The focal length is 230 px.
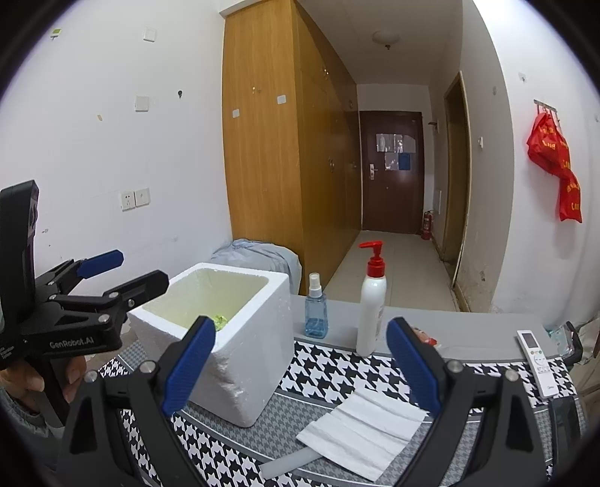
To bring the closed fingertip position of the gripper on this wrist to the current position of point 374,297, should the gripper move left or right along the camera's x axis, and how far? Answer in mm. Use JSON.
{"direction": "right", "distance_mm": 105}

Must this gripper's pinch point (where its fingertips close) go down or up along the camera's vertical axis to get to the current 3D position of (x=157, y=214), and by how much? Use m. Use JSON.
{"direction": "up", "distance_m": 0.248}

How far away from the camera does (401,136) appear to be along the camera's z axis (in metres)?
2.906

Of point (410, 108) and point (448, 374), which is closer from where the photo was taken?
point (448, 374)

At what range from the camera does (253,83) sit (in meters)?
1.167

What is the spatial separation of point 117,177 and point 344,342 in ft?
3.718

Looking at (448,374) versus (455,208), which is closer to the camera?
(448,374)

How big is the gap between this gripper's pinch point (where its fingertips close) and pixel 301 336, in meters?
0.308

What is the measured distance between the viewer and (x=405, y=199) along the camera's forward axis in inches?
127.23

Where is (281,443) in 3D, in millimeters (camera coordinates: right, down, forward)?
(-23, 232, 211)

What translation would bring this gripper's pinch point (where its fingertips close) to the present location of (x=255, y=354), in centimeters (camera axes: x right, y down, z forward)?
(-5.1, 7.4, 10.7)

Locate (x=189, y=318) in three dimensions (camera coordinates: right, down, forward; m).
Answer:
(-0.178, 0.103, 0.331)

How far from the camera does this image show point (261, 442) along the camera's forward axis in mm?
212

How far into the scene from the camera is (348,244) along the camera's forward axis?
281.5 centimetres

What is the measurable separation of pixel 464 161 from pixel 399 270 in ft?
4.666

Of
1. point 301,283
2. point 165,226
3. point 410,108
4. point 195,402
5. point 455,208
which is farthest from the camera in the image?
point 410,108

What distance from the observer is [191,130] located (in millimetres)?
1130

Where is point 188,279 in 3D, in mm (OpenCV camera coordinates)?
(-175, 39, 330)

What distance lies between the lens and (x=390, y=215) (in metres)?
3.415

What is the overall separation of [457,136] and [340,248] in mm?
1842

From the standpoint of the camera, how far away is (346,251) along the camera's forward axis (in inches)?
106.17

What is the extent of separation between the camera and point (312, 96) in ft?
4.406

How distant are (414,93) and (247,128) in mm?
2935

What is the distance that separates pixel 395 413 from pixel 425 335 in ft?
0.519

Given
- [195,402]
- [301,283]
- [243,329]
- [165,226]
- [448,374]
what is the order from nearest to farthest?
[448,374], [243,329], [195,402], [165,226], [301,283]

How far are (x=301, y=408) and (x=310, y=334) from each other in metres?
0.161

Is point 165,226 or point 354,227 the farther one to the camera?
point 354,227
